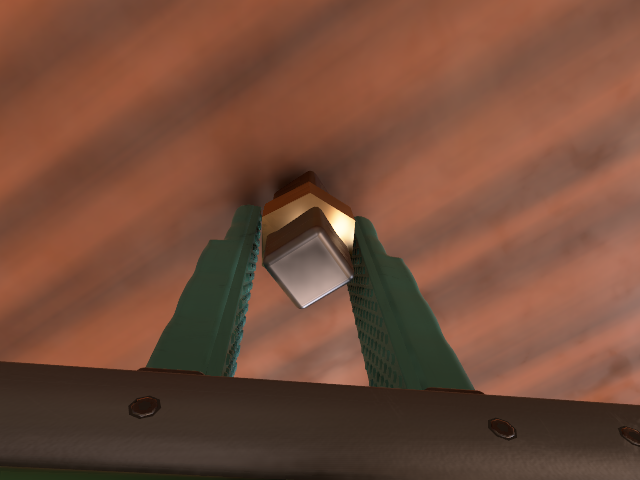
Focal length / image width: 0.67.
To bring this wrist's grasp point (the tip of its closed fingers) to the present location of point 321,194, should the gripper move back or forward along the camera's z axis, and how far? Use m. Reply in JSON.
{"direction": "back", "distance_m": 0.041}

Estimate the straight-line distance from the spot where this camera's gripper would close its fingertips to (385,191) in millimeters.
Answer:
47

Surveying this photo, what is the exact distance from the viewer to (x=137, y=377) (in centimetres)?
7.4

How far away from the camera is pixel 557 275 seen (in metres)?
0.241

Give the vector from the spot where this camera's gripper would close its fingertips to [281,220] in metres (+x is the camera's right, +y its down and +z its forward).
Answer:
(-0.006, -0.004, -0.049)

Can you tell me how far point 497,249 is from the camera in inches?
9.19

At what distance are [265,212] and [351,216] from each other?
3.3cm

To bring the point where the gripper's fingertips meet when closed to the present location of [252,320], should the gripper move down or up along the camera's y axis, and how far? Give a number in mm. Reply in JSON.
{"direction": "down", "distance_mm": 48}

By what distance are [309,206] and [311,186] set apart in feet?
0.045

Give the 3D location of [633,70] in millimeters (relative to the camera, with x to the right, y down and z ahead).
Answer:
(145, -78, 202)

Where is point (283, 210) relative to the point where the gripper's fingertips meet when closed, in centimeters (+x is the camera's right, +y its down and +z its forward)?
(-0.5, -0.8, -4.9)

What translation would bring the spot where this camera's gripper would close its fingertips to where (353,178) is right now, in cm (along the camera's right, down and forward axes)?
(2.5, -2.8, 0.6)

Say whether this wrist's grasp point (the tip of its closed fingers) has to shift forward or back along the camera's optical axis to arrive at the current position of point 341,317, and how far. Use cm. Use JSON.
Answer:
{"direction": "forward", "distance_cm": 3.7}

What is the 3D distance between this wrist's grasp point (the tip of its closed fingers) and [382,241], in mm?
46

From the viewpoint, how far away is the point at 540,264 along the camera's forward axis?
238 millimetres

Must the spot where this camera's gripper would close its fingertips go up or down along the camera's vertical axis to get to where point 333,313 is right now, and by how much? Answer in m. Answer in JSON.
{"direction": "down", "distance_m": 0.044}

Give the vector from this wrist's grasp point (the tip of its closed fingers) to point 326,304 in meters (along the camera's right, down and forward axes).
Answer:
(0.012, 0.038, 0.033)

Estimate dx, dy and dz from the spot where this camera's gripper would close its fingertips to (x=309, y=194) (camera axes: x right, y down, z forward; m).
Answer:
(0.004, -0.014, -0.050)

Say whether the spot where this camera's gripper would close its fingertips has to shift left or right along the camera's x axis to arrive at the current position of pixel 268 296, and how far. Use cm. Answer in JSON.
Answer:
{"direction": "left", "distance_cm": 2.0}

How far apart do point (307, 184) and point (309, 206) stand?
0.052 feet
